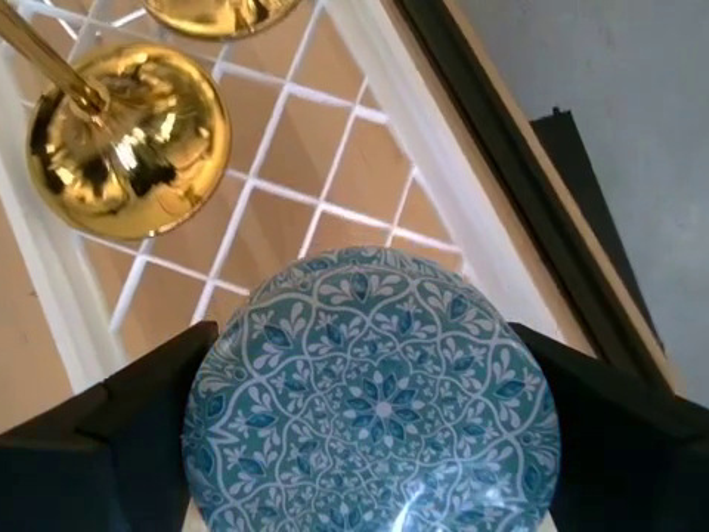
Tell which is farther away: the point at <149, 384> or the point at <96, 294>. Use a full sentence.
In this photo, of the point at <149, 384> and the point at <96, 294>, the more distant one is the point at <96, 294>.
Tell which is farther away: the point at <50, 204> or the point at <2, 308>. Use a full sentence.
In this photo, of the point at <50, 204> and the point at <2, 308>, the more distant one is the point at <2, 308>.
Tell which is farther away: the point at <219, 432> or the point at <409, 46>. Use a full sentence.
In this photo, of the point at <219, 432> and the point at <409, 46>, the more distant one is the point at <409, 46>.
Need depth of the point at <189, 481> from the camera. Use a full sentence.
The point at <189, 481> lies at roughly 77 mm from the camera.
How far would I have to move to get from the point at <219, 432> to the point at <149, 384> in a straight line? Use a full sentence.
The straight-line distance between the point at <219, 432> and the point at <149, 384> is 13 mm.
